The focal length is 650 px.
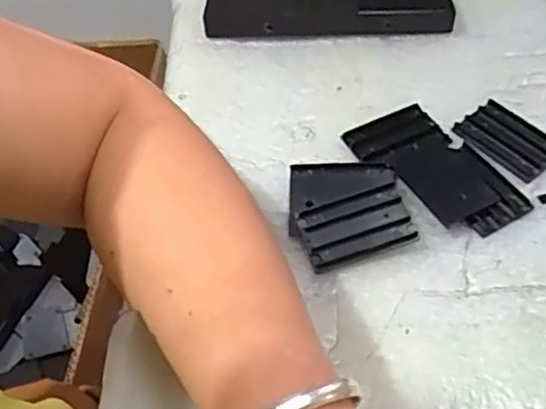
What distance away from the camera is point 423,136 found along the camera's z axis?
1.231ft

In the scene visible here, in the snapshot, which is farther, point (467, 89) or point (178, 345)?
point (467, 89)

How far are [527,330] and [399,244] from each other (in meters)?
0.07

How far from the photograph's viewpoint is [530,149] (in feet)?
1.20

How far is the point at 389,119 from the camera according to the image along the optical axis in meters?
0.39

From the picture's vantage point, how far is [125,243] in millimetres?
248

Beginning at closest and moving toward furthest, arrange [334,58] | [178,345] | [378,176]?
[178,345] < [378,176] < [334,58]

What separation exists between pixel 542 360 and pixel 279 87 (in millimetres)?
226

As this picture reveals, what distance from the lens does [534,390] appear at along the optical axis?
0.926ft

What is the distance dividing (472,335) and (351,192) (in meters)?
0.09

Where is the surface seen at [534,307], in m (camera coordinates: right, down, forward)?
(0.125, 0.049, 0.309)

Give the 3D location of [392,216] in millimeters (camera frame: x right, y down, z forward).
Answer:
(62, 6, 334)

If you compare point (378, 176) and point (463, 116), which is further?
point (463, 116)

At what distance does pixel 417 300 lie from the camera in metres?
0.32

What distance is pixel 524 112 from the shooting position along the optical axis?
0.39 meters

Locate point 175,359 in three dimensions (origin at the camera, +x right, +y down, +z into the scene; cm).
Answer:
(-3.5, 5.5, 23.1)

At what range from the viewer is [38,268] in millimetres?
1091

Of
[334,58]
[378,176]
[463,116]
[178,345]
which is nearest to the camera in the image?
[178,345]

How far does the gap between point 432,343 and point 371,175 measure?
97mm

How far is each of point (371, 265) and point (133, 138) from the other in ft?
0.45

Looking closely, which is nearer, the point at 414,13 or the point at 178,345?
the point at 178,345

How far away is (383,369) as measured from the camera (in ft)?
0.95
